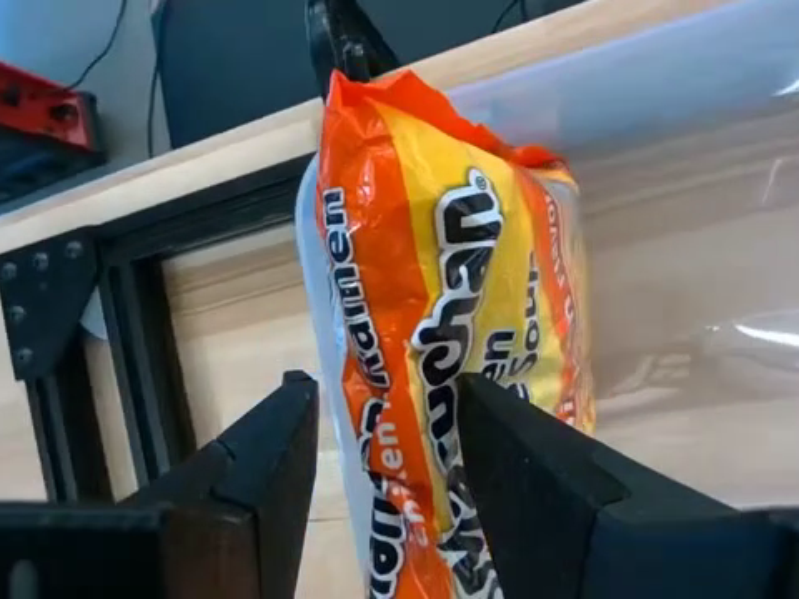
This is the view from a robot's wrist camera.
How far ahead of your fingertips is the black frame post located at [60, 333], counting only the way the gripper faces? 12 cm
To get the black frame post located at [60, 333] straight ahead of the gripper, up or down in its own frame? Down
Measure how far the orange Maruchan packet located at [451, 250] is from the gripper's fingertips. 3 cm
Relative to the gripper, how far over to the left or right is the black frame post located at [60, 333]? Left 14 cm
